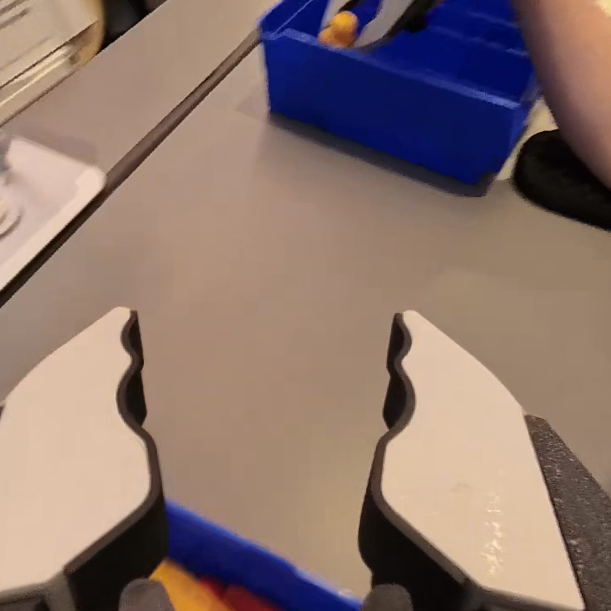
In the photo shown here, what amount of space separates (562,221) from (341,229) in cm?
23.8

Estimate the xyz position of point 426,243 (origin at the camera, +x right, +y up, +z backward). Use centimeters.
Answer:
(11.9, 6.0, -49.4)

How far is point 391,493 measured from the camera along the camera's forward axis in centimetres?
7.3

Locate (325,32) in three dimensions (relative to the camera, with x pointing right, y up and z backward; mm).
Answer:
(18, 299, -549)

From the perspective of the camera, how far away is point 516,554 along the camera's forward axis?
6.5cm

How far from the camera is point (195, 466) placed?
339mm

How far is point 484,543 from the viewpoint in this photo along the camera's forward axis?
2.61 inches

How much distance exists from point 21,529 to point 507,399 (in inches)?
3.48

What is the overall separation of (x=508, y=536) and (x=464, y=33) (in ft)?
2.246

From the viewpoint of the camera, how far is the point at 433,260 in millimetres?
480

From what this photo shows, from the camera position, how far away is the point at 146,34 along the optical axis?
2.236 ft

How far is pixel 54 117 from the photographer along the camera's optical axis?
0.560m

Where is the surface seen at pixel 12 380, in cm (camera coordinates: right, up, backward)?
(-24.1, -6.3, -36.3)

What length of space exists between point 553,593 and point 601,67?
0.562 meters

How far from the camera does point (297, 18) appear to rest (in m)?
0.591

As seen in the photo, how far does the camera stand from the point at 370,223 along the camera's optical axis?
1.646 feet
